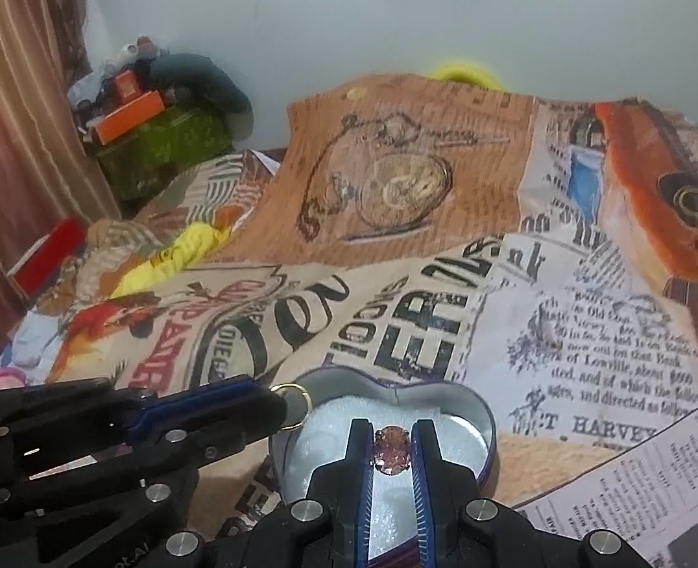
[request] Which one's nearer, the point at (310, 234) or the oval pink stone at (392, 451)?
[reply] oval pink stone at (392, 451)
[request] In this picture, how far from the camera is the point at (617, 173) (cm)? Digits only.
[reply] 46.0
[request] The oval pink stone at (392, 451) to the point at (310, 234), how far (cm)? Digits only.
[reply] 42.2
